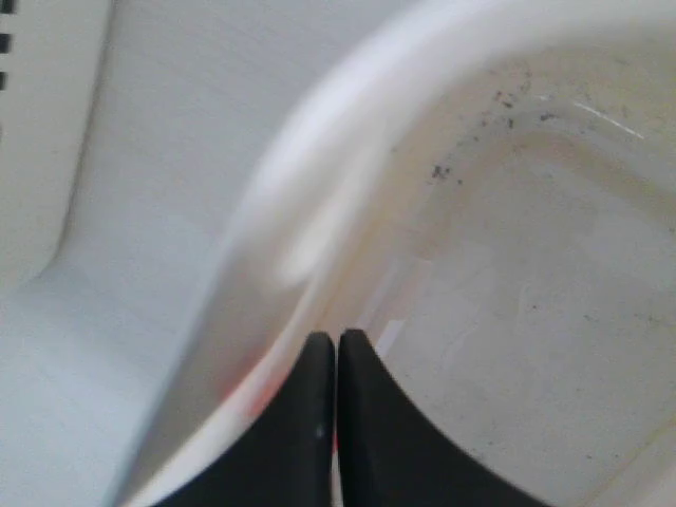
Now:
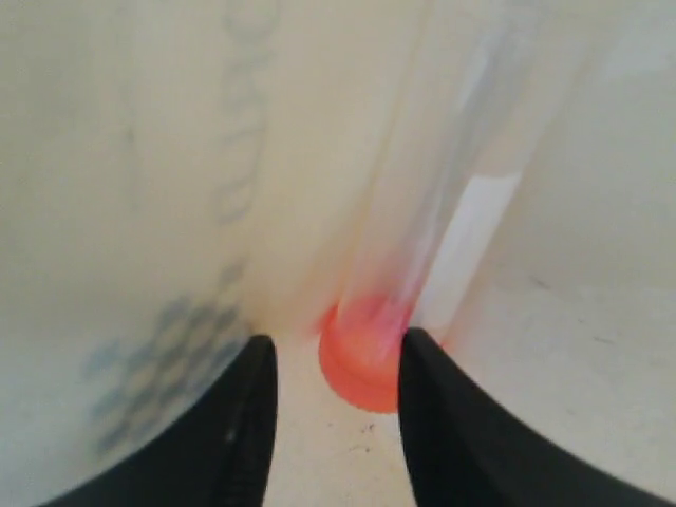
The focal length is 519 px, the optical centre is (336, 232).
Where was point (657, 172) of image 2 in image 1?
[439, 315]
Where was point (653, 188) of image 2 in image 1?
[437, 323]
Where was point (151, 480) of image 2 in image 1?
on the gripper
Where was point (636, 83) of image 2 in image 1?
[428, 274]
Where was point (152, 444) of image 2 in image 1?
on the gripper
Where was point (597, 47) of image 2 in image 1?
[413, 256]
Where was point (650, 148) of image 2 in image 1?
[435, 303]
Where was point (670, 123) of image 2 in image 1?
[442, 293]
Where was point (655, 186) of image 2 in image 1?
[438, 322]
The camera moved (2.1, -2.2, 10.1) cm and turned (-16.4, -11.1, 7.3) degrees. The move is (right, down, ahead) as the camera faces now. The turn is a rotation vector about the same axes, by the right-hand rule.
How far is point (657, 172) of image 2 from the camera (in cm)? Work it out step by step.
In image 1: (439, 315)
Lens distortion: small
With the camera's turn undone = (439, 315) rotated by (16.4, 11.1, -7.3) degrees = (550, 144)
Shift in x = 550 − 657 = -107 px
Pixels from centre = 550 − 336 = 214 px
Depth = (focal length × move right − pixels from centre × move ahead) / shift = (519 × 2.1 − 214 × 10.1) / (-107) = (1089.9 − 2161.4) / (-107) = -1071.5 / (-107) = 10.0 cm
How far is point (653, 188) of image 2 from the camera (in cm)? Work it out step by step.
In image 1: (437, 323)
Lens distortion: small
With the camera's turn undone = (437, 323) rotated by (16.4, 11.1, -7.3) degrees = (548, 153)
Shift in x = 548 − 653 = -105 px
Pixels from centre = 548 − 336 = 212 px
Depth = (focal length × move right − pixels from centre × move ahead) / shift = (519 × 2.1 − 212 × 10.1) / (-105) = (1089.9 − 2141.2) / (-105) = -1051.3 / (-105) = 10.0 cm
